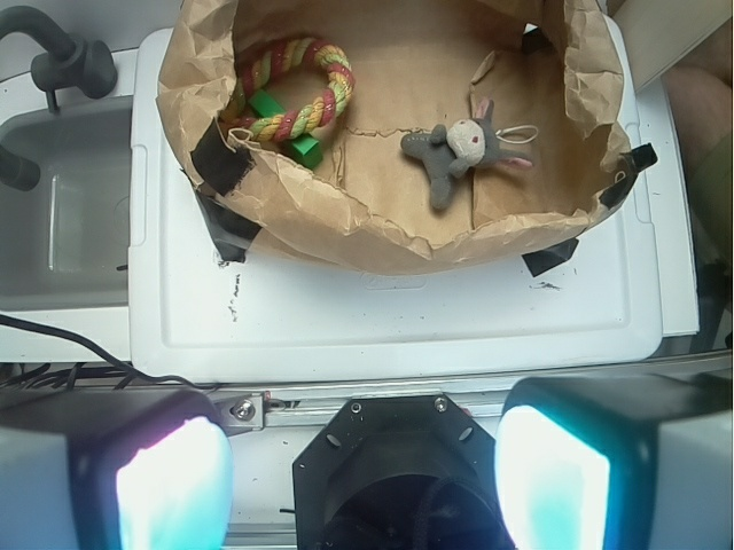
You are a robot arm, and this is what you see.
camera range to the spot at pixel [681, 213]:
283 mm
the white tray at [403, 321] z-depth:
279 mm
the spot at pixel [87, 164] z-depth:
300 mm
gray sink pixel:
[62, 219]
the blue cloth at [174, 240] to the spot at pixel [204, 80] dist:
no blue cloth visible
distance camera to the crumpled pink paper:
not in frame
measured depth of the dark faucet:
268 mm
